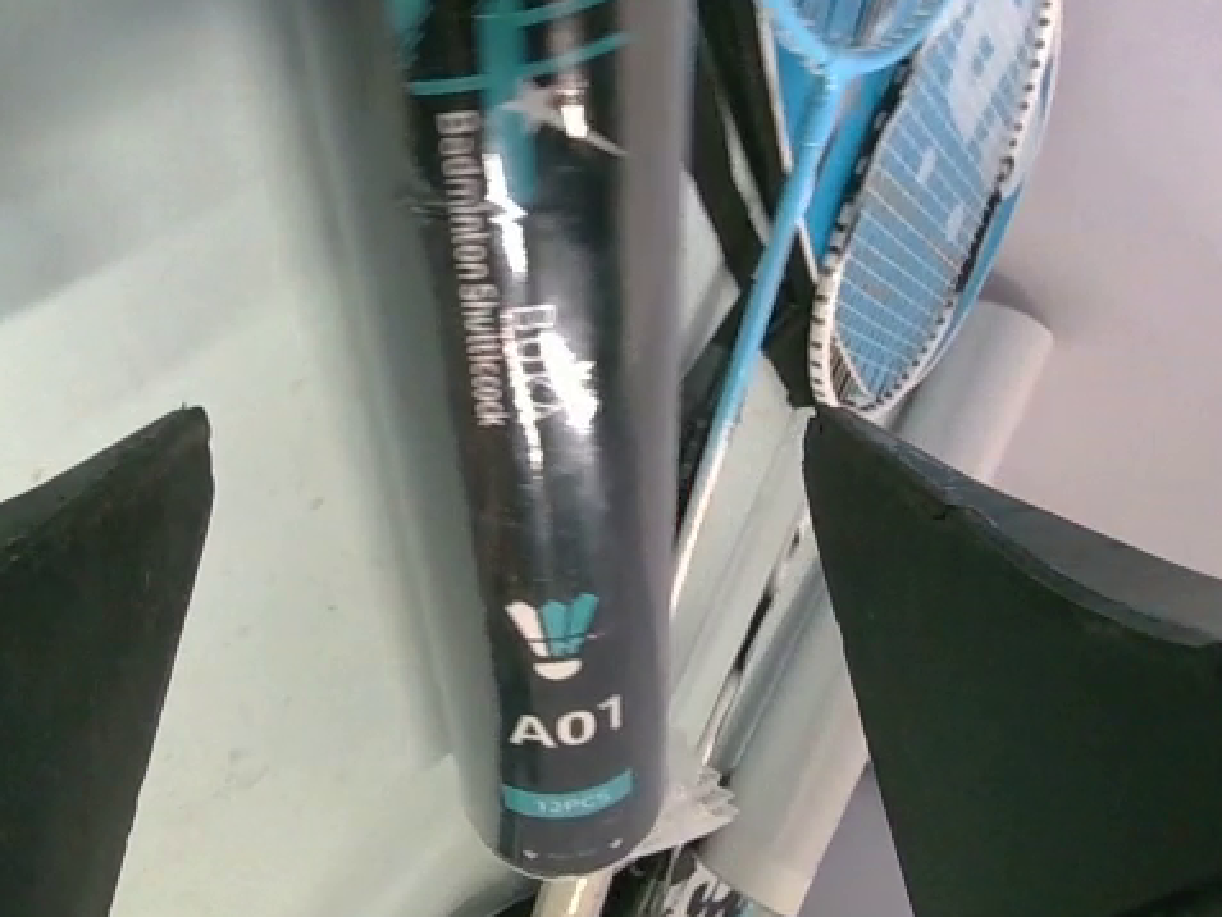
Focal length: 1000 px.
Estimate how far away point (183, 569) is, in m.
0.140
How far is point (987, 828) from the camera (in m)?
0.096
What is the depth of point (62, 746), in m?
0.103
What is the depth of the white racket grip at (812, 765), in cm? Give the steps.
True size ≈ 6.5 cm
Opposite edges: (748, 737), (854, 784)
Apparent size = √((854 − 748)² + (784 − 737)²) = 116 px
Depth = focal length × true size ÷ apparent size = 1000 × 6.5 ÷ 116 = 56.0 cm
